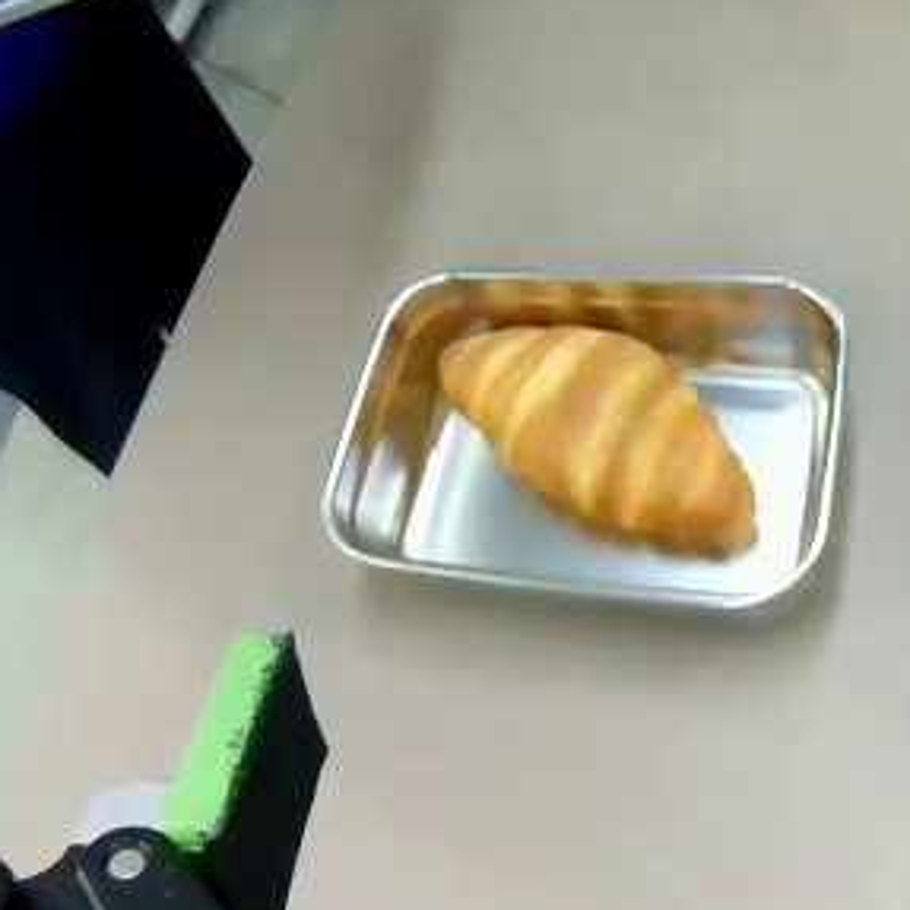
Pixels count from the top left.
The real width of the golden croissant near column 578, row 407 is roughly 0.068 m.
